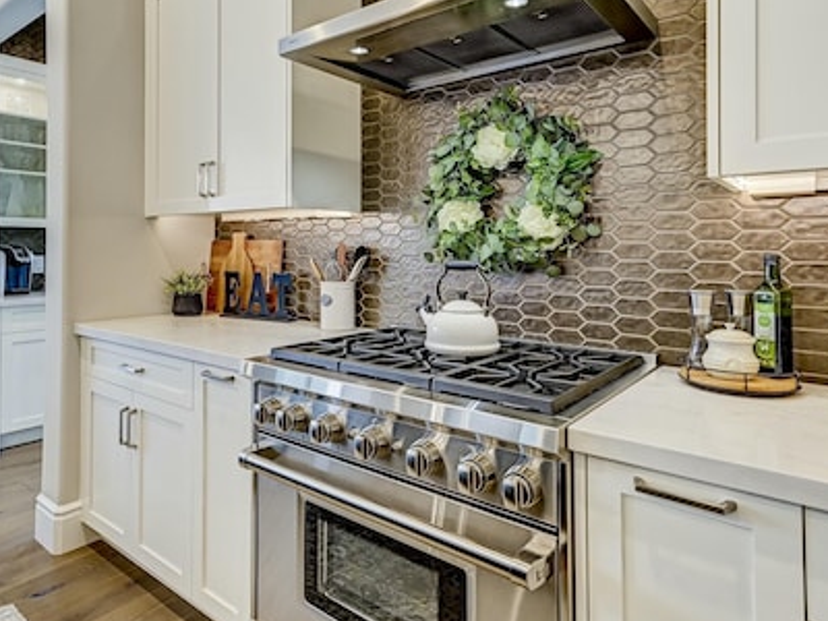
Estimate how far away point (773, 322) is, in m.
1.302
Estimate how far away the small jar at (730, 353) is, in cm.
127.7
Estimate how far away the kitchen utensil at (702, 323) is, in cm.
140.0
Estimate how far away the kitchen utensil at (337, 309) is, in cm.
214.0
